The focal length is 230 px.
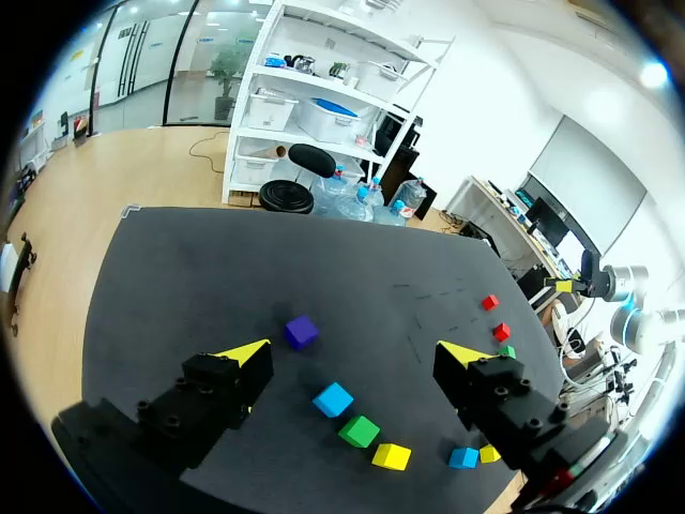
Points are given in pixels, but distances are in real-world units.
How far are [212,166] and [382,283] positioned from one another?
6.905 feet

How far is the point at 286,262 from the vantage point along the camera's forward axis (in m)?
0.35

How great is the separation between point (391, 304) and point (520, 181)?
3760 millimetres

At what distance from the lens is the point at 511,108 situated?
5.816ft

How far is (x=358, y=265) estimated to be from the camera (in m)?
0.42

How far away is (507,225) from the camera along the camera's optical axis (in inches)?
108.60

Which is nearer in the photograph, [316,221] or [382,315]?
[382,315]

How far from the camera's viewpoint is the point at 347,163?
1783 mm

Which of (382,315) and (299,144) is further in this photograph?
(299,144)

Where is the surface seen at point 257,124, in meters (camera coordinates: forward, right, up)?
(1.151, -0.606, 0.874)

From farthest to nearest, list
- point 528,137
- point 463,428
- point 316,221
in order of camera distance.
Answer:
1. point 528,137
2. point 316,221
3. point 463,428

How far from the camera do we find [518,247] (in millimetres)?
2599

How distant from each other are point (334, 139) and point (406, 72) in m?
1.05

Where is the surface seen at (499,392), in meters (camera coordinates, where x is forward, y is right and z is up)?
(0.058, 0.052, -0.047)

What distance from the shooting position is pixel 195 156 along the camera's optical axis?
1685 millimetres

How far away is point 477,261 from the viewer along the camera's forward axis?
0.68 meters

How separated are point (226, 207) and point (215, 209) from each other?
4.110ft

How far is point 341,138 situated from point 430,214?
175.7cm

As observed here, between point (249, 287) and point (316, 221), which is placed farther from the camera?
point (316, 221)

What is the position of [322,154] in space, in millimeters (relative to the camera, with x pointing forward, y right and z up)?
(1180, -171, 613)

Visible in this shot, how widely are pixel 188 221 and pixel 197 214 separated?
23 mm

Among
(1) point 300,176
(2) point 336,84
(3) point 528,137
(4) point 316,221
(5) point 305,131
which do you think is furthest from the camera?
(3) point 528,137

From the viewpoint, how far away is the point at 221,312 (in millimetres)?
253
